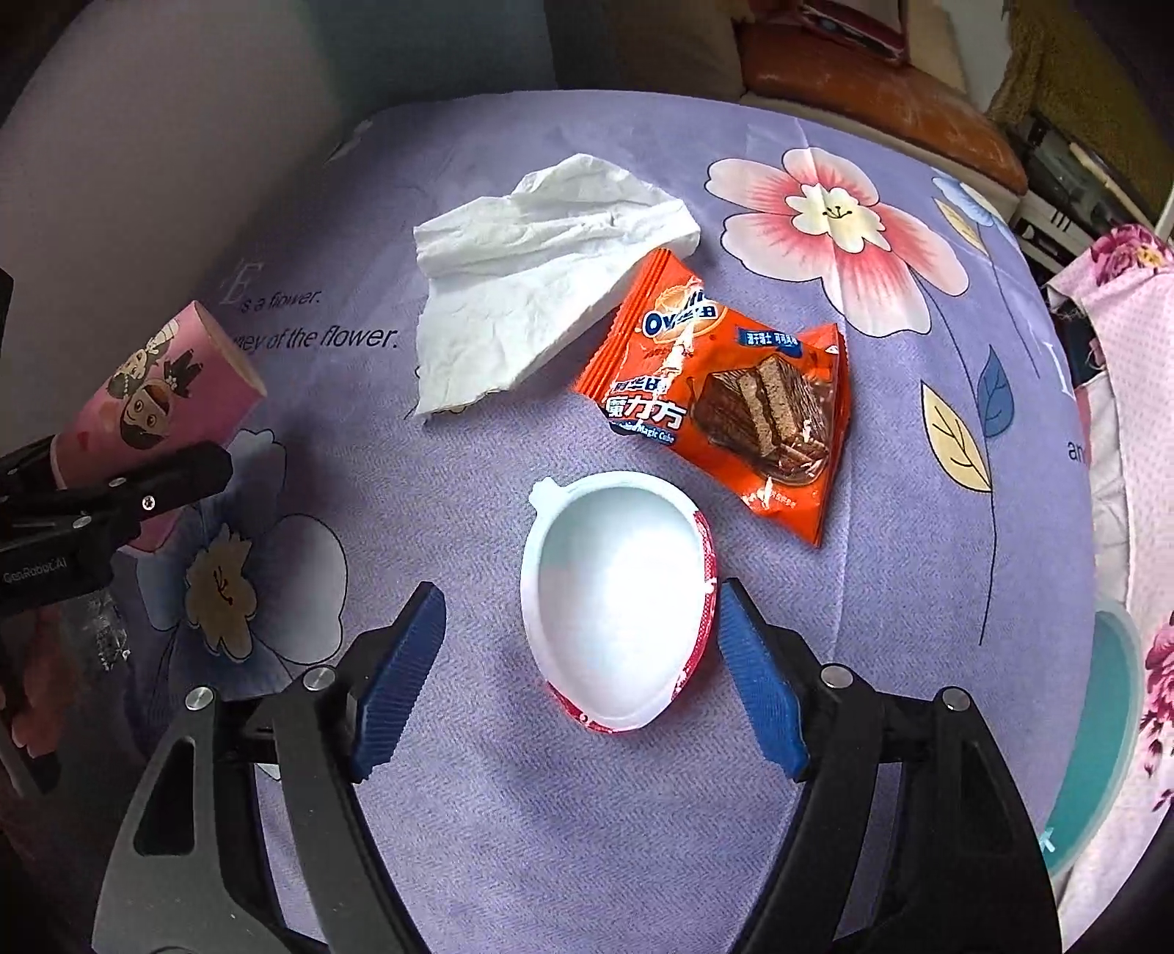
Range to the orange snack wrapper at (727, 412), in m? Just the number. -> 0.124
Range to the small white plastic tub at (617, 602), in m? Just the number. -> 0.123
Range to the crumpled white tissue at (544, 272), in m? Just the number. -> 0.176
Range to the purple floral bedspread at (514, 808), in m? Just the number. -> 0.117
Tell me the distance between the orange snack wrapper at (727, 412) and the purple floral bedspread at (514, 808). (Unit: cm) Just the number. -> 14.3
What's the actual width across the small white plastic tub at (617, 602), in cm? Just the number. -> 5.4
